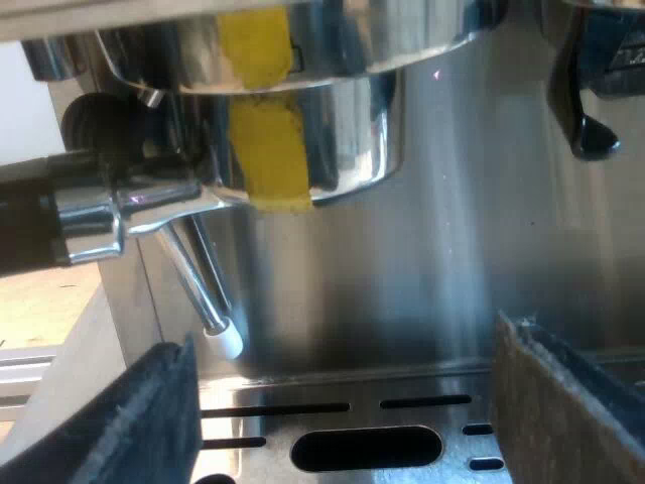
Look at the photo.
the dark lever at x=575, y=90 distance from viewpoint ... 15 centimetres
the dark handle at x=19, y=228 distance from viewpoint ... 14 centimetres
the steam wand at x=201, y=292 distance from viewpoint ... 24 centimetres
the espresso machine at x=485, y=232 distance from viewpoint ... 24 centimetres
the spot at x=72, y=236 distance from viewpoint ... 15 centimetres
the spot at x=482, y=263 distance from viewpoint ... 24 centimetres
